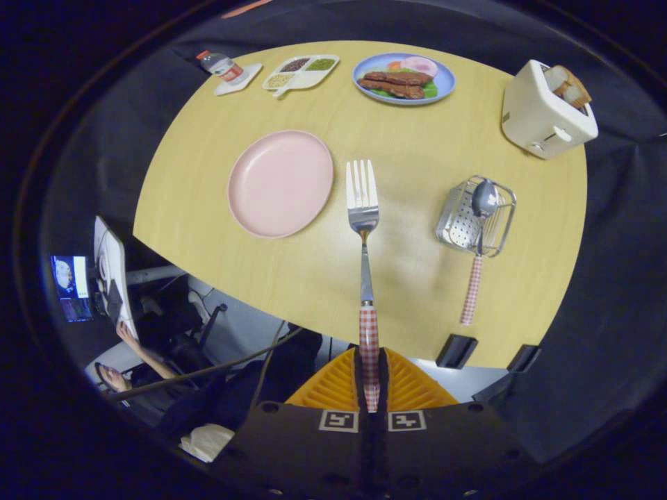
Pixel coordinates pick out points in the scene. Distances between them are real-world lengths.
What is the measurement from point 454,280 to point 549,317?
0.262 m

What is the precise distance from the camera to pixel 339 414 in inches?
2.46

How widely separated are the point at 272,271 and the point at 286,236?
7.7 cm

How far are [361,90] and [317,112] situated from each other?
0.100 meters

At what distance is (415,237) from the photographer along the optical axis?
33.6cm

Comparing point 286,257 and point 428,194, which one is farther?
point 286,257

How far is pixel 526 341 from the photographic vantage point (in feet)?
0.931

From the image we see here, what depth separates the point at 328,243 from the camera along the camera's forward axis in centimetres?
36.9

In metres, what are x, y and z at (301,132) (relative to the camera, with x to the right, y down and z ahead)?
(-0.068, -0.235, 0.343)

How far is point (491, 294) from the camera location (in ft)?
1.003

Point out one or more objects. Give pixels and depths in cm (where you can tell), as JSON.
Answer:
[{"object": "spoon", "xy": [476, 257], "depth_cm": 21.5}, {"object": "round yellow table", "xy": [407, 153], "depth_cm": 33.2}, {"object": "person", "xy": [158, 402]}, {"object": "fork", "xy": [363, 228], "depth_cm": 16.6}, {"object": "white toaster", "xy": [545, 112]}, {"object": "pink plate", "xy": [281, 182], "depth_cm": 37.6}]

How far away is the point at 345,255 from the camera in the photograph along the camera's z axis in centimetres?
36.4

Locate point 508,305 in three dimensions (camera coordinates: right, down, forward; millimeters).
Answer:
(305, 115, 297)

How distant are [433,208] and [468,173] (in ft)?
0.331

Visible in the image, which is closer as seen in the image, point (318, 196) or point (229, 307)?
point (318, 196)

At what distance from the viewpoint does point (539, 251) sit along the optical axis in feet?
0.913

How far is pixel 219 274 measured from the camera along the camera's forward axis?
428mm
